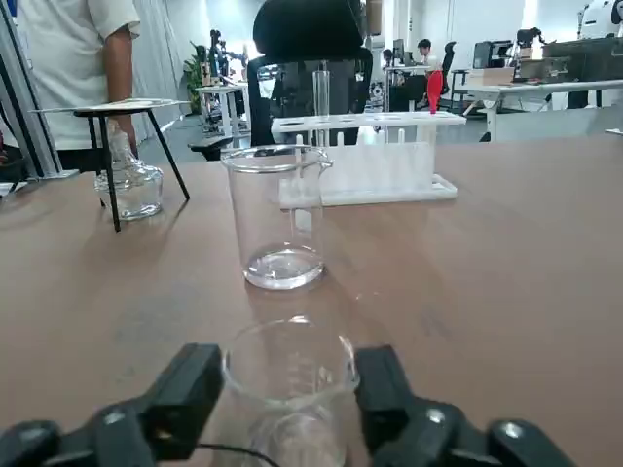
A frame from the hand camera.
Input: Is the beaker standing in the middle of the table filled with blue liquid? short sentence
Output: No, that beaker looks empty.
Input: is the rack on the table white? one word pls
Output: Yes
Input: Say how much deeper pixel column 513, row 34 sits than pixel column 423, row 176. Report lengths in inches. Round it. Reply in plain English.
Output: I'd say 175 in.
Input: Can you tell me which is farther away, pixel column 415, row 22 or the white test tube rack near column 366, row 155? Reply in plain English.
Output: Pixel column 415, row 22 is further.
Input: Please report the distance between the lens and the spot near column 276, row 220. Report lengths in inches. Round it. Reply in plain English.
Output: It's roughly 11 in from the lens.
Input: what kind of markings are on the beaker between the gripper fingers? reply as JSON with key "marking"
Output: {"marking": "faint graduation lines"}
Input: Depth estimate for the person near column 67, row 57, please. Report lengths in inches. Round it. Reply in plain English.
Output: That's 38 in.
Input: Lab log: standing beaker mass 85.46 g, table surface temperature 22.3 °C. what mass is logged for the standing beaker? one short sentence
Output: The standing beaker's logged mass is 85.46 g.
